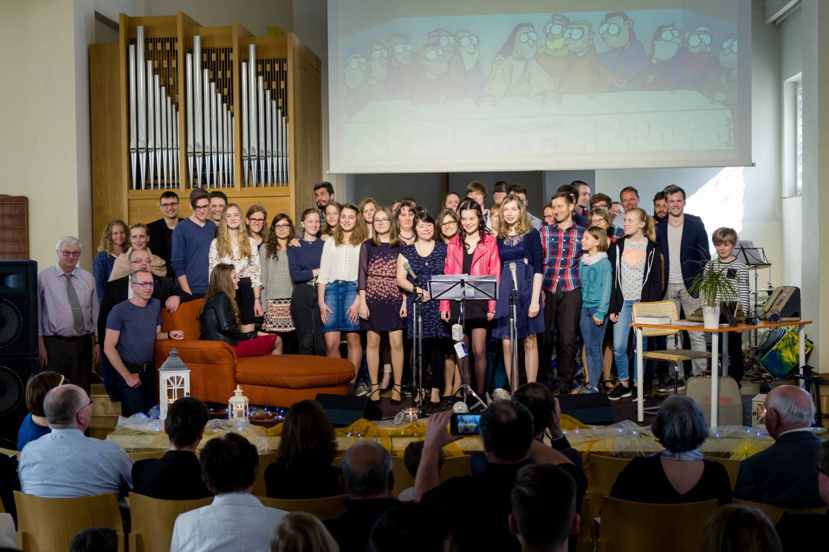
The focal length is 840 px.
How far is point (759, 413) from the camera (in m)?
5.055
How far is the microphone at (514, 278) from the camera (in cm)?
554.7
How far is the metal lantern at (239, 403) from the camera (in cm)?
496.9
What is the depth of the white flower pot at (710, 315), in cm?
550.8
